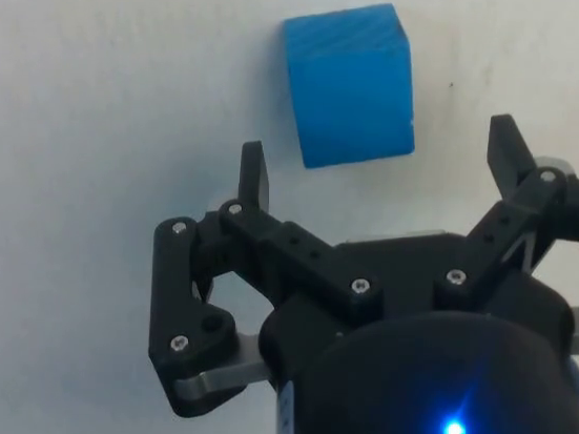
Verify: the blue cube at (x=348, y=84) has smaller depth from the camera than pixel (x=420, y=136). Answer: yes
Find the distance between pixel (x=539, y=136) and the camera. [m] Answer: 0.32 m
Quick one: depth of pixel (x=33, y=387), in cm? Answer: 43 cm
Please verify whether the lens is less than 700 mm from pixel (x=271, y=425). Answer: yes
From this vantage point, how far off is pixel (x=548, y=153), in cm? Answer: 33 cm
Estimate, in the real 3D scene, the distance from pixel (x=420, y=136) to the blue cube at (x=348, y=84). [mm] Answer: 80 mm
